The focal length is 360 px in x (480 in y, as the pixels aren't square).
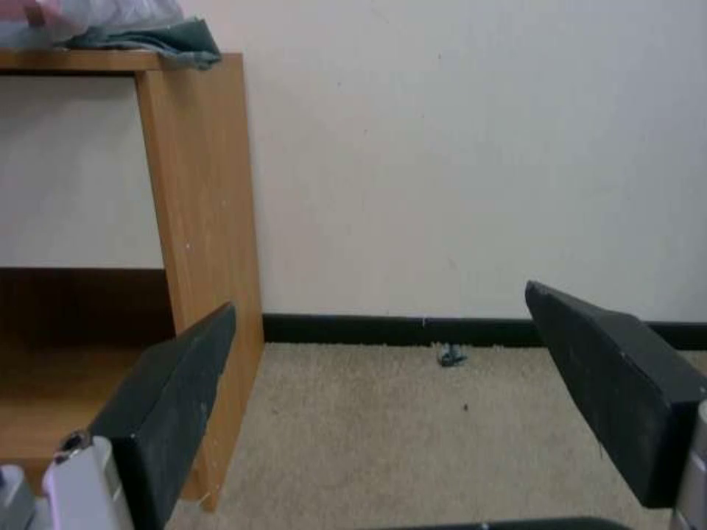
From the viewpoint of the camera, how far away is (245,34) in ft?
1.992

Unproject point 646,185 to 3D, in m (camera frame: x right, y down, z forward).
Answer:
(0.574, -0.116, 0.693)

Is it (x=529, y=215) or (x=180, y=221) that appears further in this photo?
(x=529, y=215)

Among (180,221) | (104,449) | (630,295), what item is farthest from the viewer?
(630,295)

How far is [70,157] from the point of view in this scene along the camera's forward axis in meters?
0.349

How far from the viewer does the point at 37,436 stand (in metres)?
0.500

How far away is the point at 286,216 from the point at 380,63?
276 mm

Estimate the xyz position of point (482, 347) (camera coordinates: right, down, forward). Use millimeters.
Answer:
(287, 138, 795)

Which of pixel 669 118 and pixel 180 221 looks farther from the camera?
pixel 669 118

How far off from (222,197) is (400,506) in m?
0.428

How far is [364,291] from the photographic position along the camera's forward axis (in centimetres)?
75.6

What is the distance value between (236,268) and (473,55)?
0.491m

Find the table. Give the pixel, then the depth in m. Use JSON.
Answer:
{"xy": [202, 199], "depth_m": 0.460}

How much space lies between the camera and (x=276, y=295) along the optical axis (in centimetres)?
75.6

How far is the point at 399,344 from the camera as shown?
787 mm

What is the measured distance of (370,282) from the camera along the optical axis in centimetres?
75.0

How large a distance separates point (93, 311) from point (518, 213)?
87.9cm

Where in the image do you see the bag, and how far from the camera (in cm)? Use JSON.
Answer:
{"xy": [147, 34], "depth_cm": 34.0}

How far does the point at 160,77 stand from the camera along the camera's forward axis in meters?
0.355
